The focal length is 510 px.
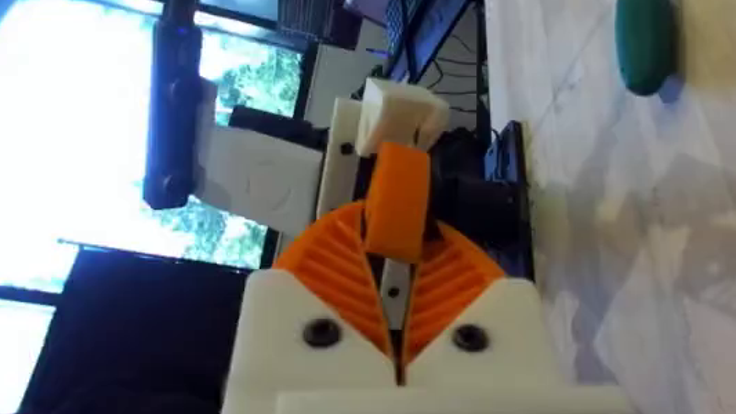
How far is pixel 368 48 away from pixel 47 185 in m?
1.76

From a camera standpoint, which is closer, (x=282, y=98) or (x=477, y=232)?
(x=477, y=232)

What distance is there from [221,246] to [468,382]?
8.797ft

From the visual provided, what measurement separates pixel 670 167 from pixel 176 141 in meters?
0.31

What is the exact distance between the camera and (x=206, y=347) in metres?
1.75

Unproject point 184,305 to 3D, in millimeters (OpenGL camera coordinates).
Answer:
(-652, -351, -1834)

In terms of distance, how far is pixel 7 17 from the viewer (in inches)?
116.41

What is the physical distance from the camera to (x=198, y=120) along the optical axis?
0.34 metres

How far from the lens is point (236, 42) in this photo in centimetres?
340.5

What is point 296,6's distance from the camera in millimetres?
2092

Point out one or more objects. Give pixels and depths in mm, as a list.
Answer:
- small orange wedge (396, 210): 182 mm

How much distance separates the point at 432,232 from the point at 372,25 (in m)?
2.31

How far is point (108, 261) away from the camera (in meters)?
1.87

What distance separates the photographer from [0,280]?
2.35 m

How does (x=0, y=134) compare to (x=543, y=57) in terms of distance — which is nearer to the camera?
(x=543, y=57)

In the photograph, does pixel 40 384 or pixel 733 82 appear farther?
pixel 40 384

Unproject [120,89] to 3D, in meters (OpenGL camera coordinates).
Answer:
(-1.423, 0.684, -2.956)

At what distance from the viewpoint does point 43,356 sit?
165.2cm
